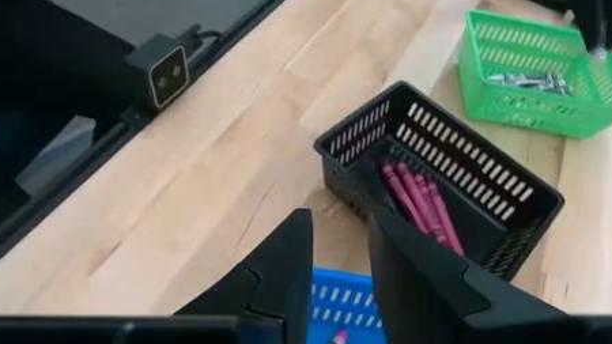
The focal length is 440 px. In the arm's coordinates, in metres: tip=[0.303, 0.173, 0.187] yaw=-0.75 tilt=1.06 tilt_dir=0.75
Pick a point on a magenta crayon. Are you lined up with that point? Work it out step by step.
Magenta crayon: at (337, 343)
Going straight down, the gripper lands: below the picture
Error right in the picture ≈ 0.036 m
Error up in the picture ≈ 0.026 m
Picture right, in the arm's axes = (cos(yaw), sin(yaw)) = (cos(-0.75), sin(-0.75)) = (0.732, -0.682)
Picture up, in the arm's axes = (-sin(yaw), cos(yaw)) = (0.682, 0.732)
Move = error right * picture right + error up * picture up = 0.036 * (0.732, -0.682) + 0.026 * (0.682, 0.732) = (0.044, -0.006) m
Goal = tip + move = (0.303, 0.173) + (0.044, -0.006) = (0.347, 0.167) m
Length of the move = sqrt(0.044^2 + (-0.006)^2) = 0.044 m
Lined up (within 0.02 m)? 0.044 >= 0.02, so no
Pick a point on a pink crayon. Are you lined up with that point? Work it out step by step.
Pink crayon: at (392, 178)
Going straight down, the gripper lands: below the picture
Error right in the picture ≈ 0.086 m
Error up in the picture ≈ 0.158 m
Picture right, in the arm's axes = (cos(yaw), sin(yaw)) = (cos(-0.75), sin(-0.75)) = (0.732, -0.682)
Picture up, in the arm's axes = (-sin(yaw), cos(yaw)) = (0.682, 0.732)
Move = error right * picture right + error up * picture up = 0.086 * (0.732, -0.682) + 0.158 * (0.682, 0.732) = (0.171, 0.057) m
Goal = tip + move = (0.303, 0.173) + (0.171, 0.057) = (0.474, 0.230) m
Length of the move = sqrt(0.171^2 + 0.057^2) = 0.180 m
Lined up (within 0.02 m)? 0.180 >= 0.02, so no
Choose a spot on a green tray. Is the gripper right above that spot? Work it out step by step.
Green tray: at (513, 45)
Going straight down, the gripper lands: below the picture
Error right in the picture ≈ 0.238 m
Error up in the picture ≈ 0.336 m
Picture right, in the arm's axes = (cos(yaw), sin(yaw)) = (cos(-0.75), sin(-0.75)) = (0.732, -0.682)
Picture up, in the arm's axes = (-sin(yaw), cos(yaw)) = (0.682, 0.732)
Move = error right * picture right + error up * picture up = 0.238 * (0.732, -0.682) + 0.336 * (0.682, 0.732) = (0.403, 0.084) m
Goal = tip + move = (0.303, 0.173) + (0.403, 0.084) = (0.706, 0.257) m
Length of the move = sqrt(0.403^2 + 0.084^2) = 0.412 m
Lined up (within 0.02 m)? 0.412 >= 0.02, so no
